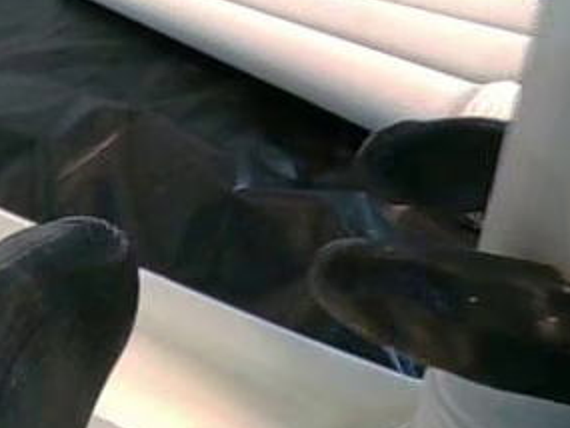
Q: Which is more close to camera, the point at [321, 375] or the point at [89, 379]?
A: the point at [89, 379]
Q: Determine whether the point at [349, 63] is positioned farther from the camera than the point at [121, 265]. (Y/N)
A: Y
Q: camera to the point at [255, 369] distance pls
A: 24.2 cm
Q: Now determine: the point at [365, 415] or the point at [281, 93], which is farther from the camera?
A: the point at [281, 93]
